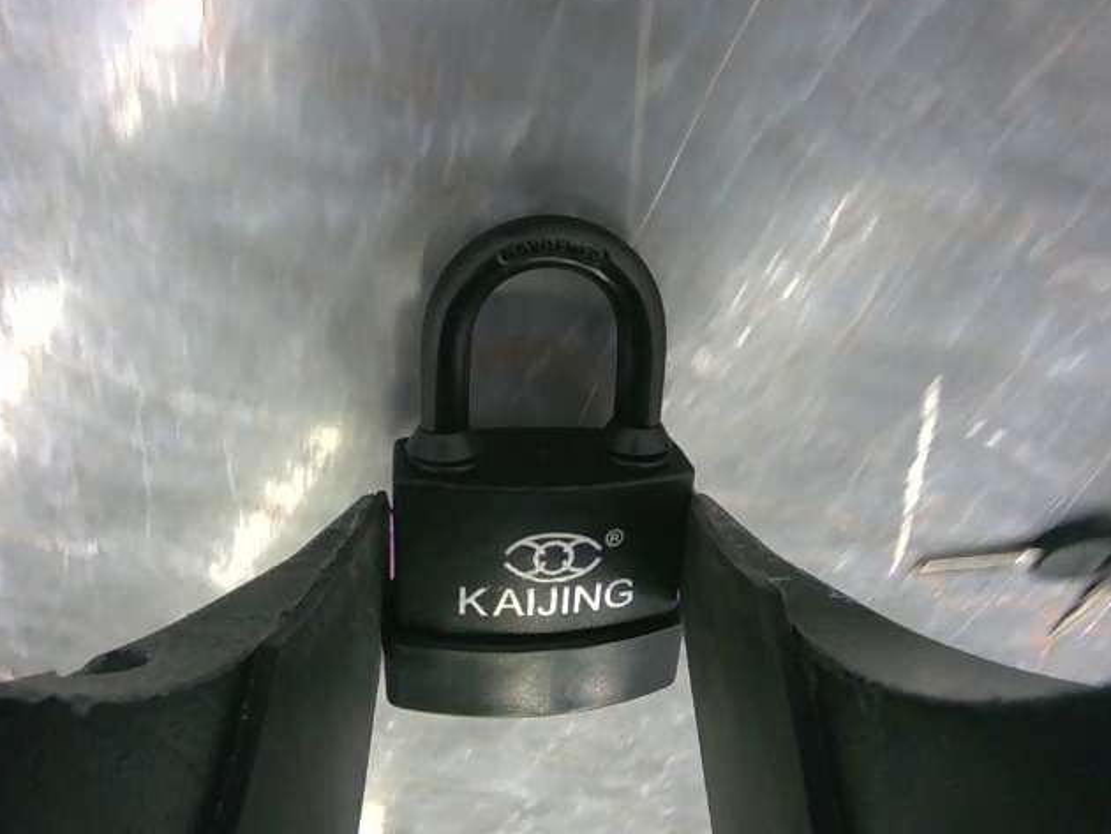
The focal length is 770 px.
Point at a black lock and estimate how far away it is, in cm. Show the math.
Location: (533, 623)
Endpoints: (530, 714), (556, 218)
Size in pixels = sqrt((556 - 530)**2 + (714 - 218)**2) = 497 px
Actual size ~ 8.6 cm
Distance = focal length * actual size / size in pixels = 770 * 8.6 / 497 = 13.3 cm
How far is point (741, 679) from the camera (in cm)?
9.6
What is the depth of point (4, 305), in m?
0.126
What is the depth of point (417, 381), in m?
0.145
